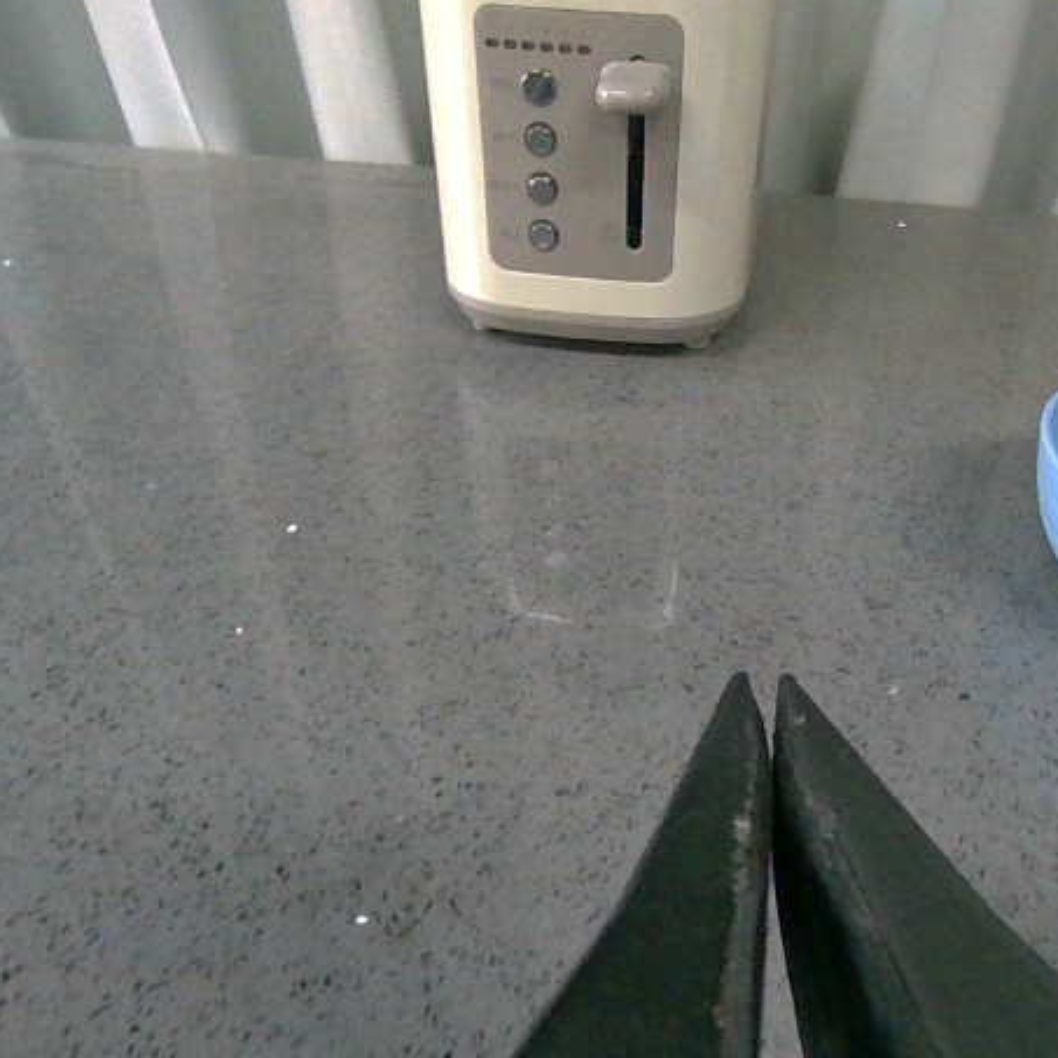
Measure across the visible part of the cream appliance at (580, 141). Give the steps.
True size ≈ 14.0 cm
Opposite edges: (435, 141), (757, 141)
Apparent size = 757 - 435 = 322 px
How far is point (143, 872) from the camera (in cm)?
22.5
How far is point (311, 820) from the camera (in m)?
0.24
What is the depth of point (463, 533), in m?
0.34
